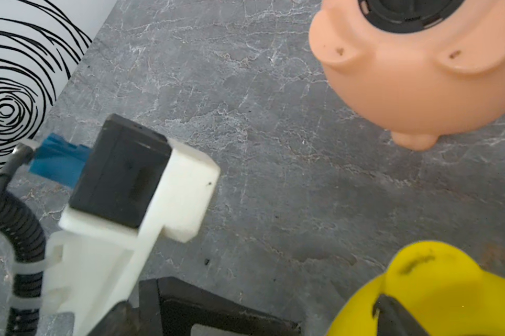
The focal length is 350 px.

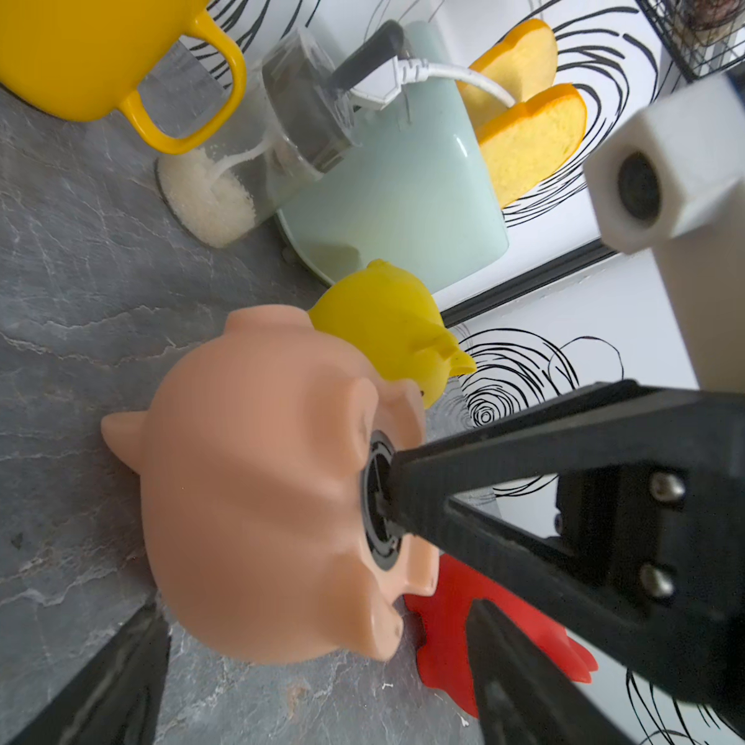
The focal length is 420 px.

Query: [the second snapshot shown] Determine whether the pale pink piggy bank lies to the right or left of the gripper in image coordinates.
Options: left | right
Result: left
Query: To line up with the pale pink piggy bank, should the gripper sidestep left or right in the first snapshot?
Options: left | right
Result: right
